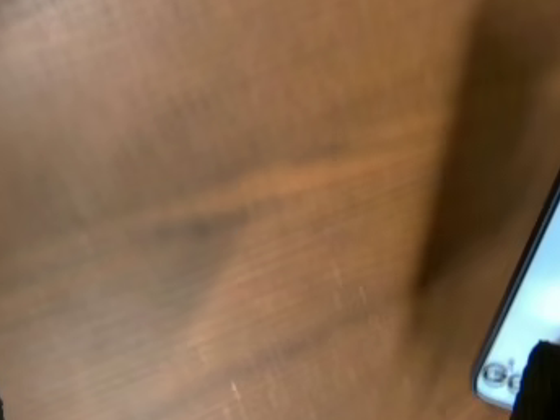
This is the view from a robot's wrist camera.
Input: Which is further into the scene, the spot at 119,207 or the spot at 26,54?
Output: spot at 119,207
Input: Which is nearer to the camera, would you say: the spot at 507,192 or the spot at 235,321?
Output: spot at 235,321
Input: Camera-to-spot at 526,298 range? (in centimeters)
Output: 19.6
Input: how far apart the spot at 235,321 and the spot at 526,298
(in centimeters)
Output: 10.5
